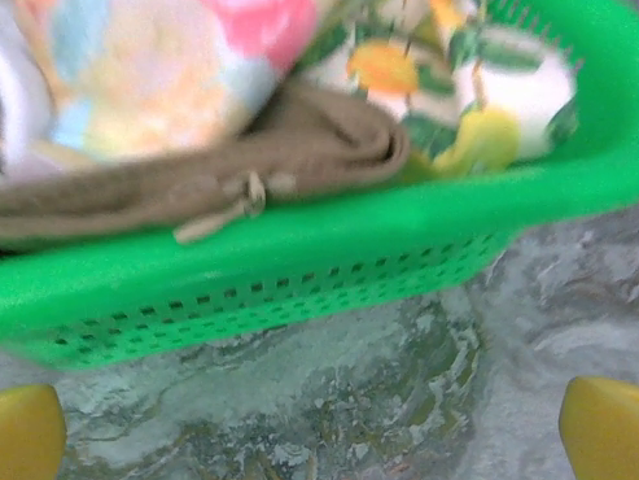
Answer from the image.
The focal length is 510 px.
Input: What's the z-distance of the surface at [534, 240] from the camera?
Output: 23.1 cm
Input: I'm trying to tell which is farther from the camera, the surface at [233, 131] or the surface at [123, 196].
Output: the surface at [233, 131]
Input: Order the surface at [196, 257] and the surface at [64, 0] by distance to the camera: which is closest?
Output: the surface at [196, 257]
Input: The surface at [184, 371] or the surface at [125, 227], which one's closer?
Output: the surface at [125, 227]
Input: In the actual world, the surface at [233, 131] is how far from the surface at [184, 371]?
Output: 9.7 cm
